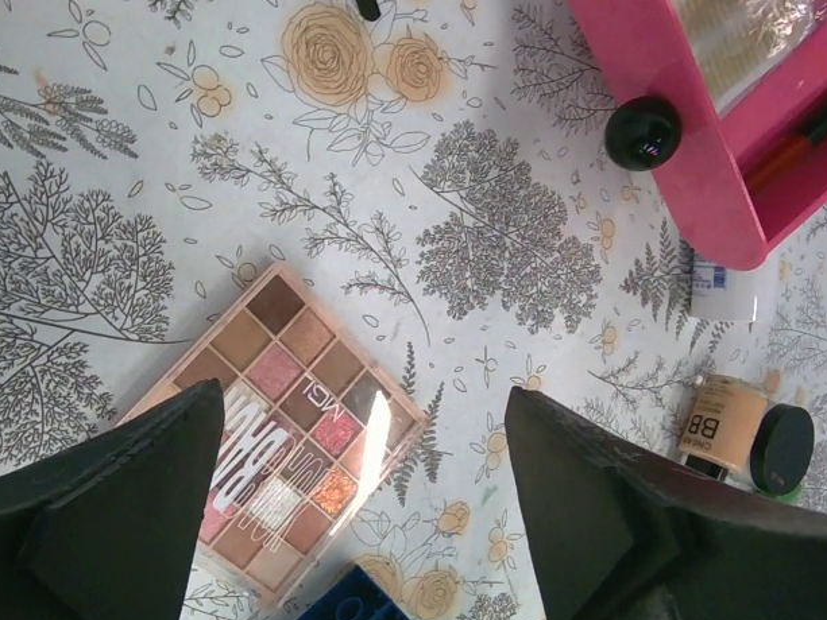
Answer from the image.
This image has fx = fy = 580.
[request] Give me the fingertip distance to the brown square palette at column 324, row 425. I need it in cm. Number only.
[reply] 9.8
